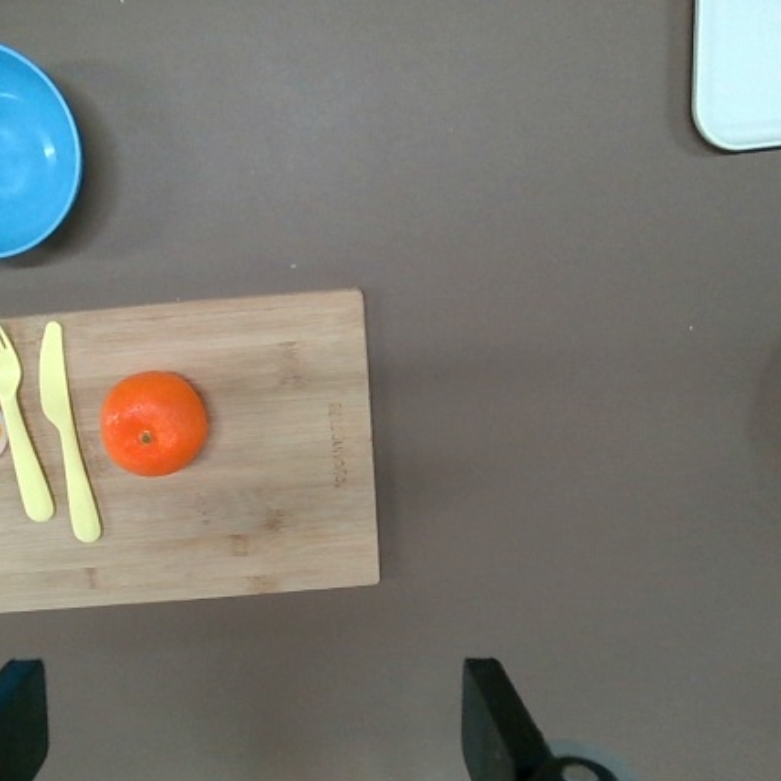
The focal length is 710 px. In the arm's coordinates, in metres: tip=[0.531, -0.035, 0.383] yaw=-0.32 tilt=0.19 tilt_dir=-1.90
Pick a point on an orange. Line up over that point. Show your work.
Orange: pixel (152, 413)
Where the gripper would land: (288, 351)
Gap right in the picture ≈ -0.092 m
Gap up in the picture ≈ -0.030 m
Picture right, in the arm's axes = (cos(yaw), sin(yaw)) = (cos(-0.32), sin(-0.32)) = (0.949, -0.315)
Picture up, in the arm's axes = (-sin(yaw), cos(yaw)) = (0.315, 0.949)
Move = gap right × picture right + gap up × picture up = -0.092 × (0.949, -0.315) + (-0.030) × (0.315, 0.949) = (-0.097, 0.001) m
Goal = tip + move = (0.531, -0.035) + (-0.097, 0.001) = (0.434, -0.034) m
Length of the move = √((-0.097)² + 0.001²) = 0.097 m
Lined up before the move (within 0.02 m)? 0.097 ≥ 0.02, so no
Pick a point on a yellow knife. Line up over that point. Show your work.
Yellow knife: pixel (53, 376)
Where the gripper would land: (288, 351)
Gap right in the picture ≈ -0.176 m
Gap up in the picture ≈ -0.015 m
Picture right, in the arm's axes = (cos(yaw), sin(yaw)) = (cos(-0.32), sin(-0.32)) = (0.949, -0.315)
Picture up, in the arm's axes = (-sin(yaw), cos(yaw)) = (0.315, 0.949)
Move = gap right × picture right + gap up × picture up = -0.176 × (0.949, -0.315) + (-0.015) × (0.315, 0.949) = (-0.172, 0.041) m
Goal = tip + move = (0.531, -0.035) + (-0.172, 0.041) = (0.359, 0.006) m
Length of the move = √((-0.172)² + 0.041²) = 0.177 m
Lined up before the move (within 0.02 m)? 0.177 ≥ 0.02, so no
